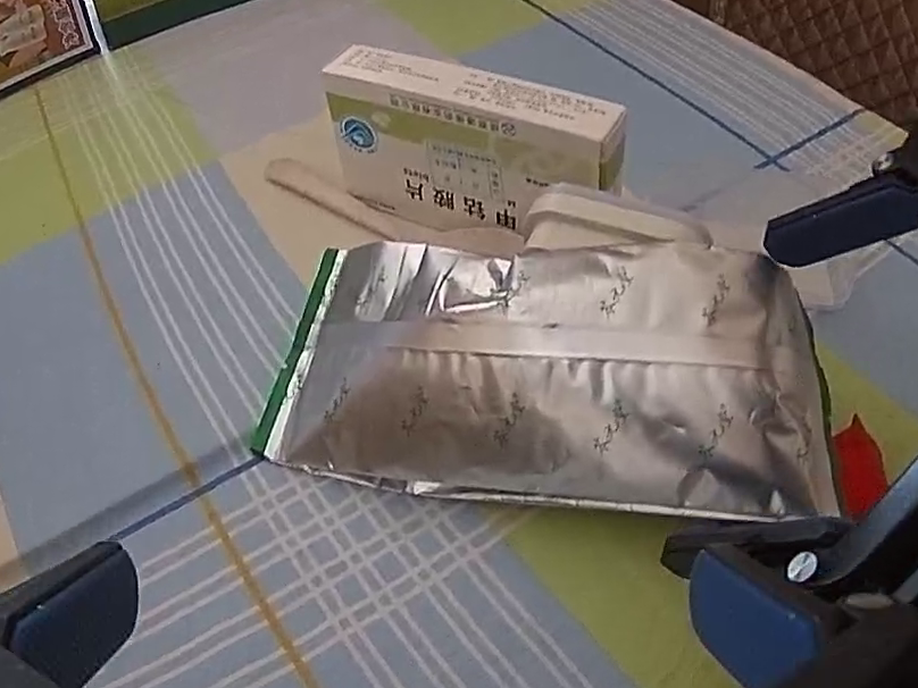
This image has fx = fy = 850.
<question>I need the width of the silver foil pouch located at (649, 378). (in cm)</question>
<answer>7.8 cm.</answer>
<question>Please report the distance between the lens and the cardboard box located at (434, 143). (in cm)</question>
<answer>32.5 cm.</answer>
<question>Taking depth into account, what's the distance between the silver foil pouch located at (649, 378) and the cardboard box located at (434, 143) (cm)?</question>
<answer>13.7 cm.</answer>
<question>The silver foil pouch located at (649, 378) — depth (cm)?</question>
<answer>23.9 cm.</answer>
